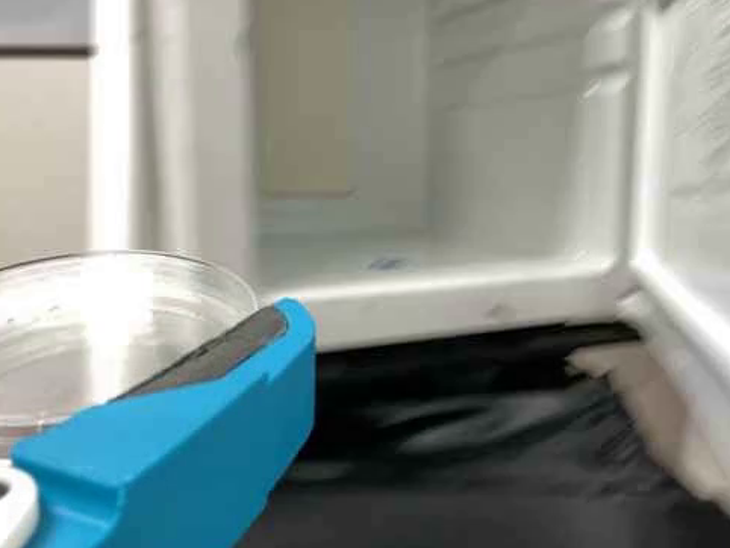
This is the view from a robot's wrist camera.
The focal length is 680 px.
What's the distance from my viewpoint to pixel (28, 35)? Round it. The distance between the lens and pixel (28, 35) is 48cm.
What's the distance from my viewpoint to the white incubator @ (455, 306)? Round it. The distance between the lens and the white incubator @ (455, 306) is 43cm.
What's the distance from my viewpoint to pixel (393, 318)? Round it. The distance between the lens and pixel (393, 318) is 42cm.
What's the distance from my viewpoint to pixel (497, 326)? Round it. The distance between the lens and pixel (497, 326) is 44cm.
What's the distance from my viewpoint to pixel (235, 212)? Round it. The distance between the lens and pixel (235, 212) is 38cm.
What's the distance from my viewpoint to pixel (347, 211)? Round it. The distance between the lens and pixel (347, 211) is 71cm.
